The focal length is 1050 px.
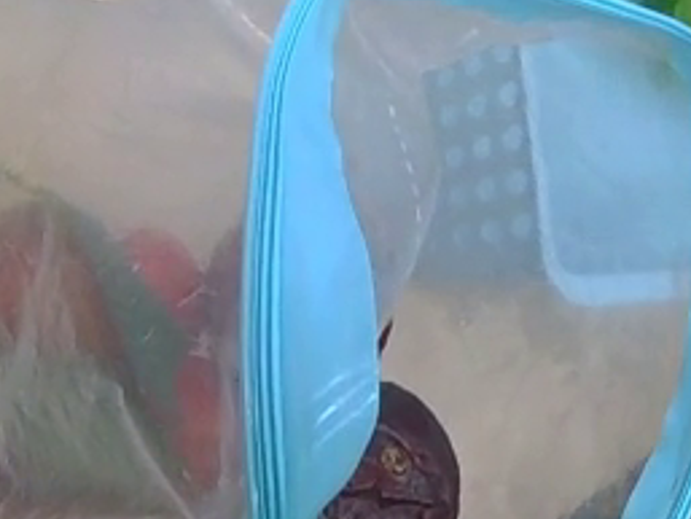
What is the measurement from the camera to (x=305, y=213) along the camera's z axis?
4.89 inches

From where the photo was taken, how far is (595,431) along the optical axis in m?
0.469

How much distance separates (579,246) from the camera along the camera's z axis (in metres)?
0.461

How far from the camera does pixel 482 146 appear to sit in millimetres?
437

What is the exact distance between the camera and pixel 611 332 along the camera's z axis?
478 mm

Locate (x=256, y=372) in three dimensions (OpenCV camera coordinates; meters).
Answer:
(-0.010, 0.013, 0.115)

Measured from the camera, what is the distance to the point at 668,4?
0.489 m

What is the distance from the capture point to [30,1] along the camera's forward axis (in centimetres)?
32.8

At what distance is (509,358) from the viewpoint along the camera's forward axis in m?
0.442

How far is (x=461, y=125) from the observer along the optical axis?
0.434 metres
